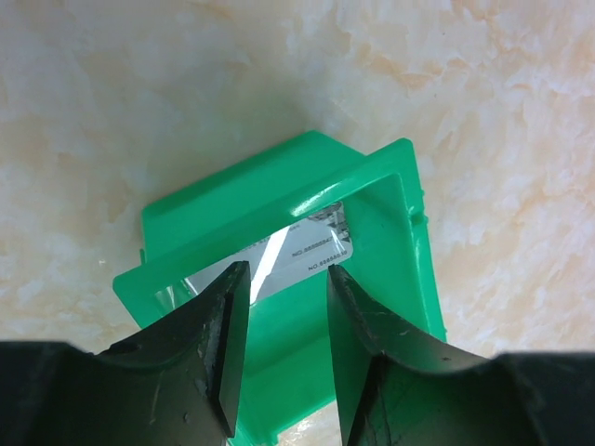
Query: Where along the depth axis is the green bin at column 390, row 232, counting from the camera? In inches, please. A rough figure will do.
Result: about 7 in
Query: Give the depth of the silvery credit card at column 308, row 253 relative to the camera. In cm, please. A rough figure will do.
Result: about 22 cm
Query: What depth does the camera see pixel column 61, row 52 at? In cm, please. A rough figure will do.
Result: about 16 cm
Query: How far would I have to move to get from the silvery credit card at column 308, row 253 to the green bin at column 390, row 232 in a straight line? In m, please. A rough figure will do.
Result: about 0.05 m
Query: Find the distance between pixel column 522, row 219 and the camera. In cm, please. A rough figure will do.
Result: about 32 cm
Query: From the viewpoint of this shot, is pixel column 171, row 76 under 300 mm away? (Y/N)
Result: Y
